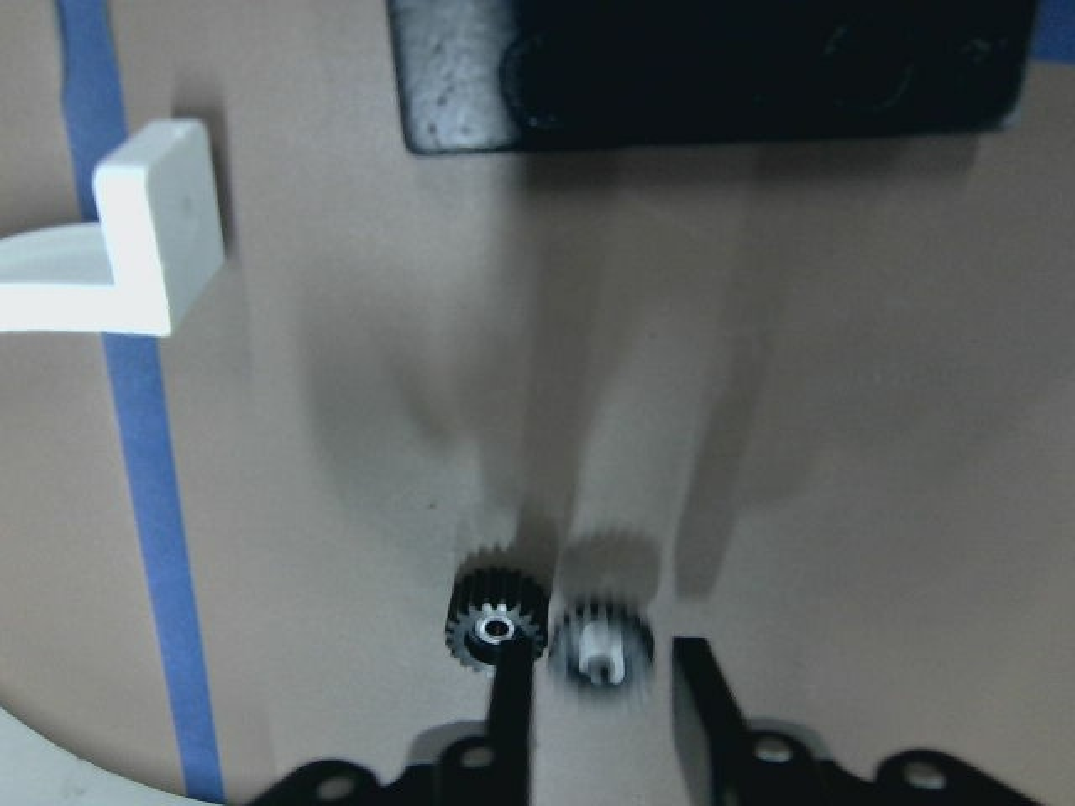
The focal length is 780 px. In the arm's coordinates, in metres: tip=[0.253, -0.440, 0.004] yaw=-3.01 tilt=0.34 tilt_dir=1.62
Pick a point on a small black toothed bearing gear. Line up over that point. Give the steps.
Small black toothed bearing gear: pixel (498, 605)
Spot straight below the gripper: (600, 649)
Error right in the picture ≈ -0.021 m
Error up in the picture ≈ 0.016 m
Picture right, in the arm's axes = (cos(yaw), sin(yaw)) = (cos(-3.01), sin(-3.01)) = (-0.991, -0.131)
Picture up, in the arm's axes = (-sin(yaw), cos(yaw)) = (0.131, -0.991)
Move = error right · picture right + error up · picture up = -0.021 · (-0.991, -0.131) + 0.016 · (0.131, -0.991) = (0.023, -0.013) m
Goal = tip + move = (0.253, -0.440) + (0.023, -0.013) = (0.276, -0.453) m
Length of the move = √(0.023² + (-0.013)²) = 0.026 m
Lined up before moving (within 0.02 m)? 0.026 ≥ 0.02, so no
